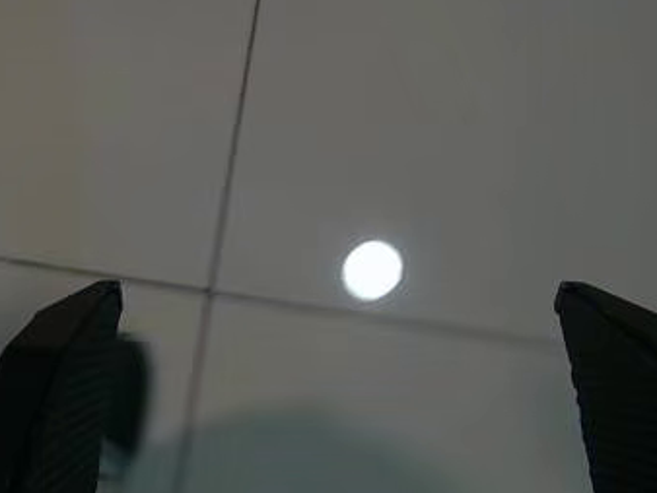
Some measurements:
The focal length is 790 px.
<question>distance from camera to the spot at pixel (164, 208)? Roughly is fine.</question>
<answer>0.63 metres</answer>
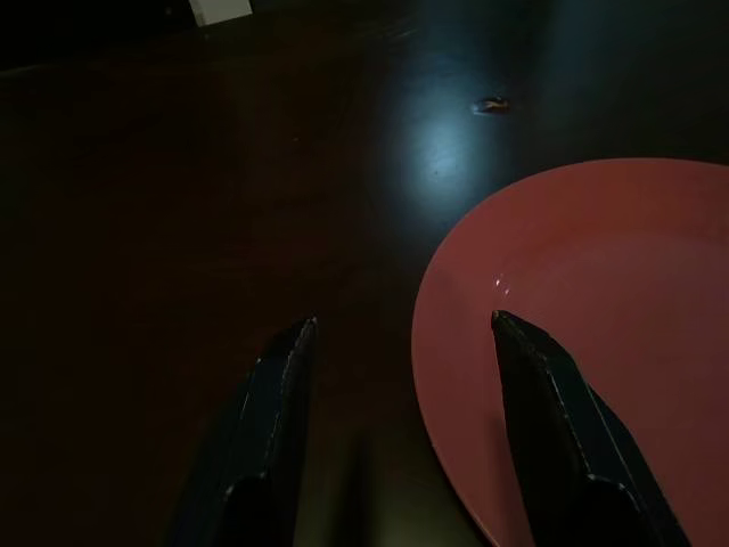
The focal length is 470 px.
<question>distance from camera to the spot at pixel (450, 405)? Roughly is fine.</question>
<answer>0.15 metres</answer>
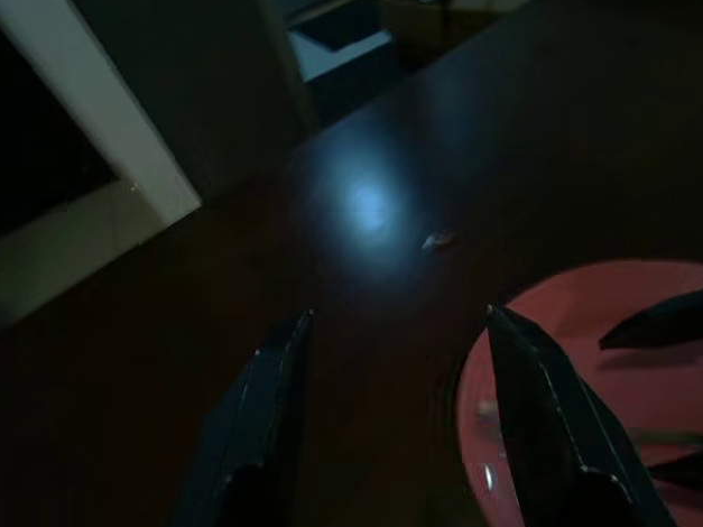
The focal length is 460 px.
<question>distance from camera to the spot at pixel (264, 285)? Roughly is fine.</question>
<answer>0.41 metres</answer>
